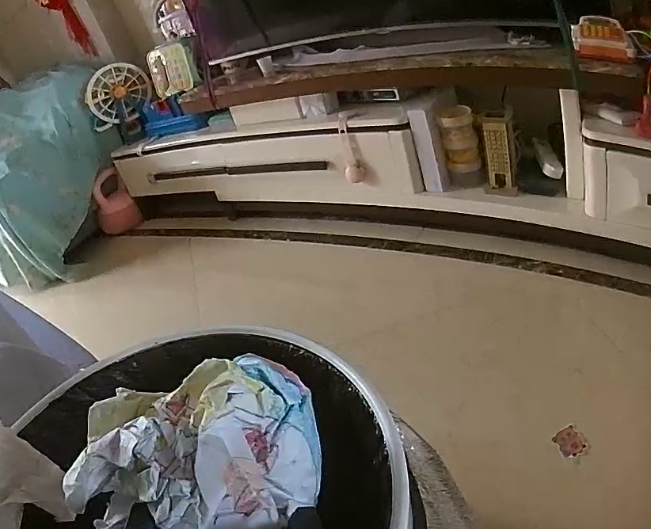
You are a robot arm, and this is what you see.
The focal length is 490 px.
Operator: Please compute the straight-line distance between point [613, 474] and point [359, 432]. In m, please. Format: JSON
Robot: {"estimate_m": 0.65}
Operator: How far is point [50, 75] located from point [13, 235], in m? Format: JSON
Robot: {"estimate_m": 0.76}
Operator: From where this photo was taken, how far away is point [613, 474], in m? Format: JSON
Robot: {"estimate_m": 0.59}
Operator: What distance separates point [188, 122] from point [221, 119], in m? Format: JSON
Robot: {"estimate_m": 0.12}
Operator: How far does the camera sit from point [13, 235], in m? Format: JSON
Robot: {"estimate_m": 1.44}
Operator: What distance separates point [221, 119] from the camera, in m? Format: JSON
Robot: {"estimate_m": 1.47}
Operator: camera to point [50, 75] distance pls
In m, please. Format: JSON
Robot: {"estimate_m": 1.71}
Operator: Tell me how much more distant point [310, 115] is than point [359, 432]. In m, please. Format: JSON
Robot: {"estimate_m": 1.12}
